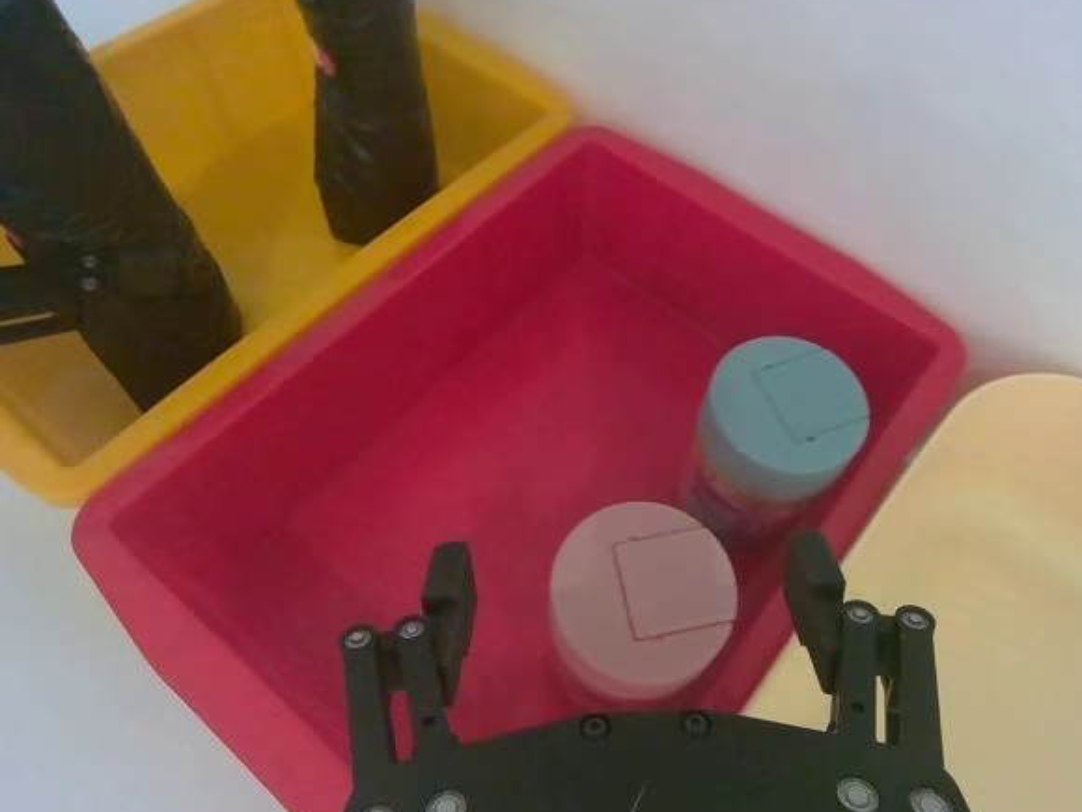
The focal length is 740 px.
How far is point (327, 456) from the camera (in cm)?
27.5
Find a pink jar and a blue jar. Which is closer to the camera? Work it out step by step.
Pink jar: at (644, 600), depth ≈ 19.0 cm
Blue jar: at (784, 413), depth ≈ 22.0 cm
Comparison: 19.0 < 22.0
Closer to the camera: pink jar
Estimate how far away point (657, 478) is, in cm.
29.8
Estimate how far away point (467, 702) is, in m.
0.253
